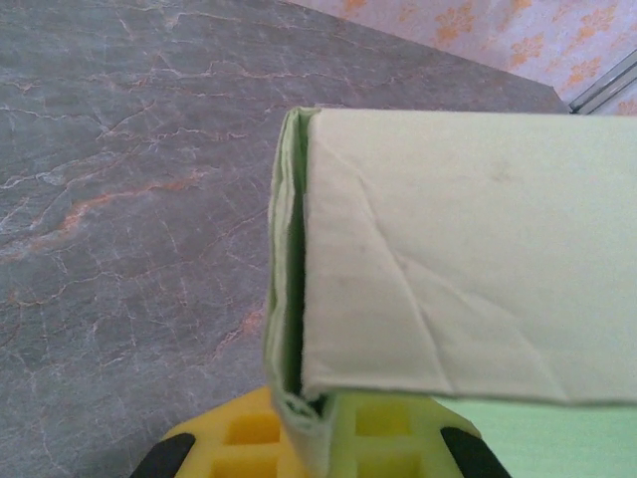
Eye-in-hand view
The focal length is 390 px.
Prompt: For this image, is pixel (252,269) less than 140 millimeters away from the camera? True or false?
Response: False

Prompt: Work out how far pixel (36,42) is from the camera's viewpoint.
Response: ~257 millimeters

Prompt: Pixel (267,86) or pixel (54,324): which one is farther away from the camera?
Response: Pixel (267,86)

